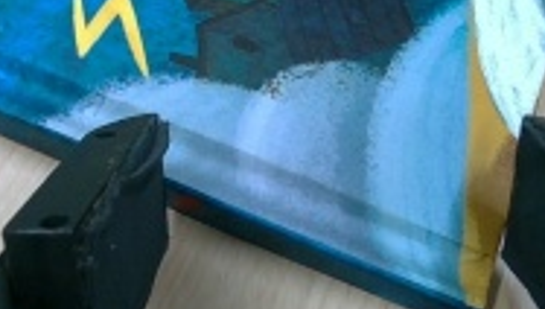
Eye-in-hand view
(1) How far does the camera sit from the surface at 74,24 in mm?
Solution: The surface at 74,24 sits about 116 mm away.
(2) From the viewpoint of this shot, is the surface at 10,13 under 200 mm away?
Solution: yes
(3) Distance between the surface at 10,13 and the surface at 39,68 please
Use mm.
Solution: About 15 mm apart.
(4) Estimate the distance from the camera to the surface at 304,51. Use mm.
Solution: I'd estimate 124 mm.
